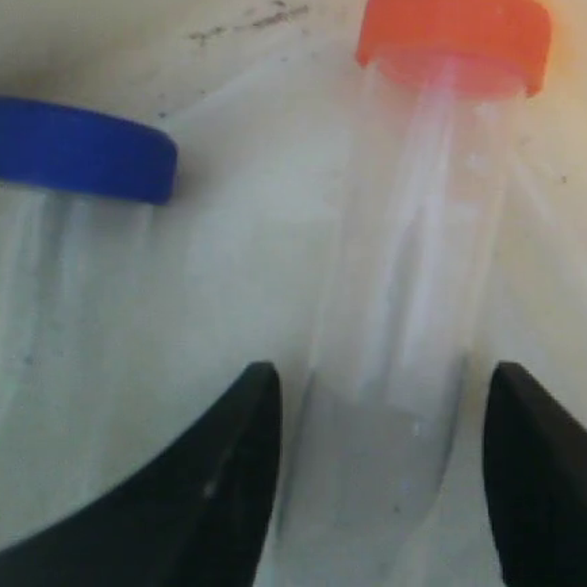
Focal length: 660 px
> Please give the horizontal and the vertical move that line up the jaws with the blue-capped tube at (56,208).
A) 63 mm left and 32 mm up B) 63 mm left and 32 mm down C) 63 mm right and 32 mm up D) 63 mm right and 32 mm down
A)
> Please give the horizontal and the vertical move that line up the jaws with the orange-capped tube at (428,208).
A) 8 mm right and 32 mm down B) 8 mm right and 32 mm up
B)
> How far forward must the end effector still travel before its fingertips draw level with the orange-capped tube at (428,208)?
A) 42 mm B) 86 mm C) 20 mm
C)
